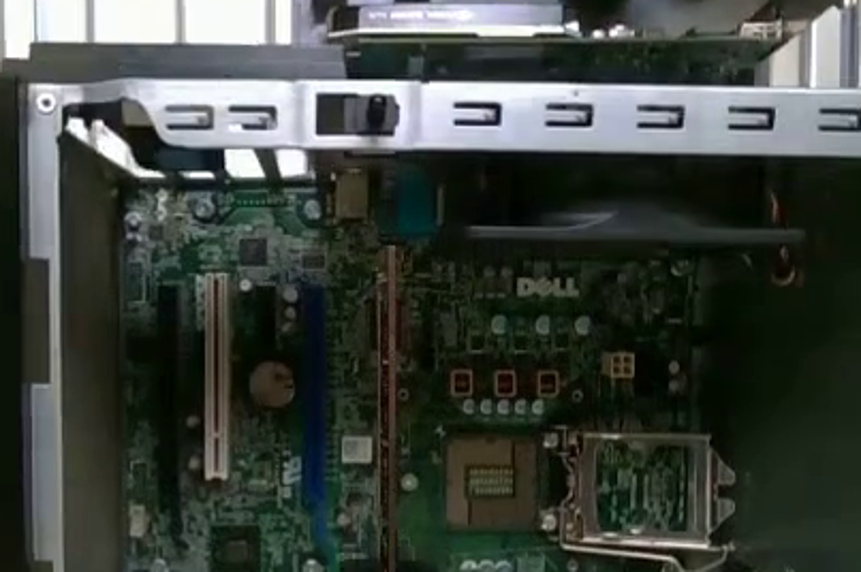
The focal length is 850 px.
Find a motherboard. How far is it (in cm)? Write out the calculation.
Position in the image: (501, 421)
Edge pixels: (124, 418), (697, 418)
Span in the image = 697 - 124 = 573 px
Actual span: about 24.8 cm
Distance from the camera = focal length * actual span / span in the image = 850 * 24.8 / 573 = 36.8 cm
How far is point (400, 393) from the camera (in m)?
0.365
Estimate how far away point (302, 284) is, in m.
0.361
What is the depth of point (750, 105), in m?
0.200
